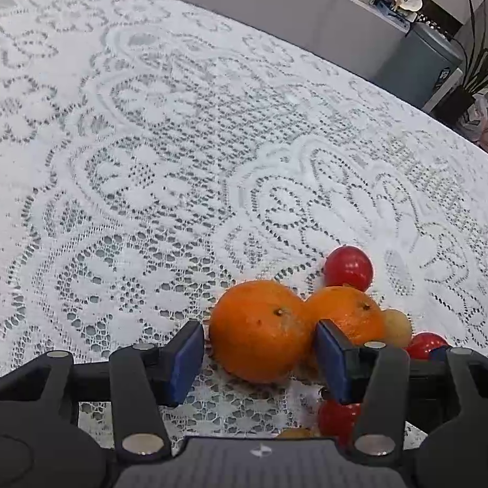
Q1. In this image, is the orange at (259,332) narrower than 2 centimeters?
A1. Nope.

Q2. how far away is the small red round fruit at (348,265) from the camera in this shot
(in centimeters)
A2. Approximately 21 centimeters.

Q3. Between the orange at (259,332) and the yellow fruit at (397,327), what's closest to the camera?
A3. The orange, by the look of it.

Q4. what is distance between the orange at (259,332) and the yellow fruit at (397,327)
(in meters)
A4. roughly 0.10 meters

